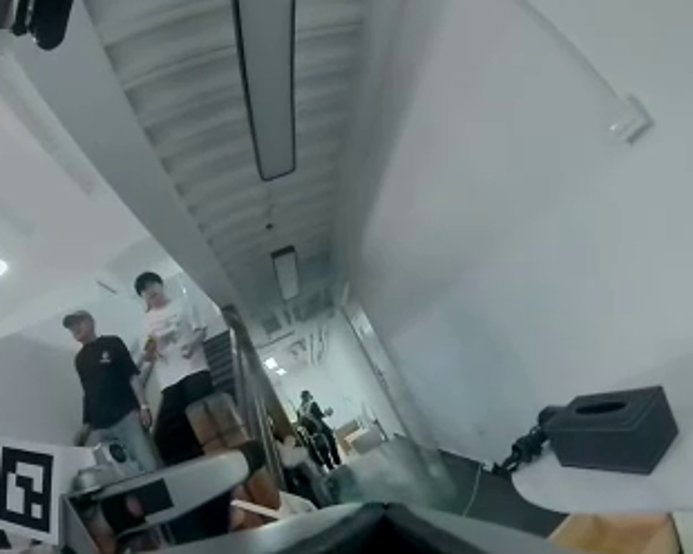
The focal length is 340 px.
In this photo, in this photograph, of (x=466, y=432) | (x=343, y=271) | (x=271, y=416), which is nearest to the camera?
(x=466, y=432)

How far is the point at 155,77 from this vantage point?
4.437 ft

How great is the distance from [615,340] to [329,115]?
1943mm

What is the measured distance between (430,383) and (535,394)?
51.81 inches

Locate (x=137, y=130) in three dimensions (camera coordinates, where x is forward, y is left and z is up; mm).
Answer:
(1488, 985, 719)

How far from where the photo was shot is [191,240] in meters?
2.393

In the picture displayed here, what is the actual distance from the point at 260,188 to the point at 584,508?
8.229ft

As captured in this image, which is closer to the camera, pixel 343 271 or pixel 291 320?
pixel 343 271

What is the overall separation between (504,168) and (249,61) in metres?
0.962

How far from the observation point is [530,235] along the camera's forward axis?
108.9cm

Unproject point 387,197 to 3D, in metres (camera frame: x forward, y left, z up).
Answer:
(2.064, -0.245, 0.486)

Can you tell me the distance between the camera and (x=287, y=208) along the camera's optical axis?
284.7 cm

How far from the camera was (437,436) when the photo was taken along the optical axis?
2.986m

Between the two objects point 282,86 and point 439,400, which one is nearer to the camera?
point 282,86

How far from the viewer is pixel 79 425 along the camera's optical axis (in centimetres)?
225.5

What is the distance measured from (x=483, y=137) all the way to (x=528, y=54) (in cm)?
34.0

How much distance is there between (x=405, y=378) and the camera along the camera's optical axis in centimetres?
317.5

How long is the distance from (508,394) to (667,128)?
139.8cm

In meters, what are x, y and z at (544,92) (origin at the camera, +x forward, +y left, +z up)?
(0.836, -0.535, 0.545)

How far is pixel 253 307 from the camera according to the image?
4.422 m

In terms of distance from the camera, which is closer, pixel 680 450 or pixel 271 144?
pixel 680 450

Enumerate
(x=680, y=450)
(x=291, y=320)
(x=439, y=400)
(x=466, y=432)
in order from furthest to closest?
(x=291, y=320)
(x=439, y=400)
(x=466, y=432)
(x=680, y=450)

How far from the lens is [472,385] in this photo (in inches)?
75.27
